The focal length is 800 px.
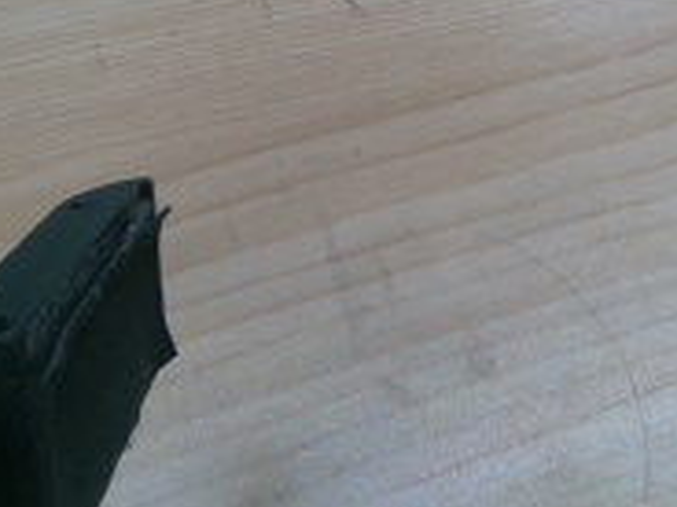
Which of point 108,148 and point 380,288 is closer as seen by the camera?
point 380,288

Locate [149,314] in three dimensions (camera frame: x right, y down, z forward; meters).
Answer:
(-0.023, 0.007, 0.098)

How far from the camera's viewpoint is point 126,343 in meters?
0.09

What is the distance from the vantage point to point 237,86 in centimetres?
18.6

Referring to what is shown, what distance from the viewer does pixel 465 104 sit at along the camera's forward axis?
17.9 cm

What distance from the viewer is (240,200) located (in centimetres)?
17.1

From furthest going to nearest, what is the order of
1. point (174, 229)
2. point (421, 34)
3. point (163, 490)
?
point (421, 34)
point (174, 229)
point (163, 490)

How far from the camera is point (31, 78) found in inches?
7.49

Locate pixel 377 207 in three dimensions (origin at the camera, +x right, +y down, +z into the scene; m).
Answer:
(0.008, -0.010, 0.168)

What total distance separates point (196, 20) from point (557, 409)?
0.12 metres

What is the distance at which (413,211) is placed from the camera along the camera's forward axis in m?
0.17

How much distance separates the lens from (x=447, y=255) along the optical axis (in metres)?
0.16

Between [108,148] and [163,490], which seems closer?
[163,490]

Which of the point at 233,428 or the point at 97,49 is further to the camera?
the point at 97,49

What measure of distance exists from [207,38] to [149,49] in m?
0.01

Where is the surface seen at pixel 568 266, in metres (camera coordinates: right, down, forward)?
(0.046, 0.002, 0.159)

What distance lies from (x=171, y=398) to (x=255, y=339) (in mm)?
19

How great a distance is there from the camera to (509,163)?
171 millimetres

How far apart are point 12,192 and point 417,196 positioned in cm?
8.8

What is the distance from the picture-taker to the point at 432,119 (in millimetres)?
178

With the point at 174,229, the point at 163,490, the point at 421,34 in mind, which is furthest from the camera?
the point at 421,34

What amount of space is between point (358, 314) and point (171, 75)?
77 mm
